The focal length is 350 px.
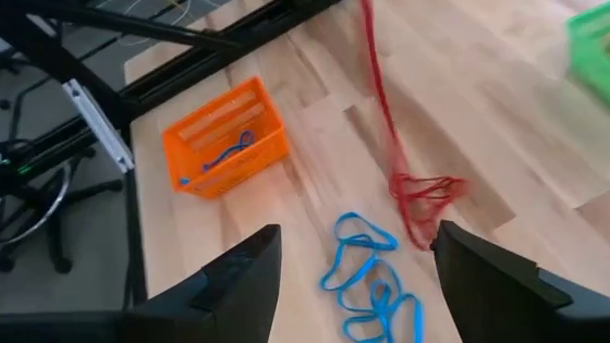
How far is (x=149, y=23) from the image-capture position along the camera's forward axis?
1.749 ft

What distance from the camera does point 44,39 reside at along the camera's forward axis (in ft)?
1.630

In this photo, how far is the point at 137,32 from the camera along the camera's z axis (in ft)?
1.743

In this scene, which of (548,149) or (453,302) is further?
(548,149)

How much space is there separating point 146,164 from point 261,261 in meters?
0.529

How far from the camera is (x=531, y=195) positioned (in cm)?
33.2

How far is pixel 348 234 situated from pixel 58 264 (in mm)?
1791

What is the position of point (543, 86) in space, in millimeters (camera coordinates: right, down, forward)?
(272, -97, 386)

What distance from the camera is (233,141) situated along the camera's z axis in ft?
1.669

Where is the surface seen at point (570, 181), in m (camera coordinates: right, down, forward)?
(0.258, 0.009, 0.325)

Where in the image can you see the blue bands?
[371, 286]

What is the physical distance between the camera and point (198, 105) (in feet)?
1.929

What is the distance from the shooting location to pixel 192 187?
43.4cm

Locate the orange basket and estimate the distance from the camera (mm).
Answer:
(224, 139), 511 mm

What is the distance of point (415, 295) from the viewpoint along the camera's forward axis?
1.066ft

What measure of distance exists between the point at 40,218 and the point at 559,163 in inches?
83.03

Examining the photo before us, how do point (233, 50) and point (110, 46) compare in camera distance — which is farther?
point (110, 46)

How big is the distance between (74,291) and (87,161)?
0.748 meters

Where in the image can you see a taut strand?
(379, 101)

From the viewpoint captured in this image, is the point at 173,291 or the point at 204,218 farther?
the point at 204,218
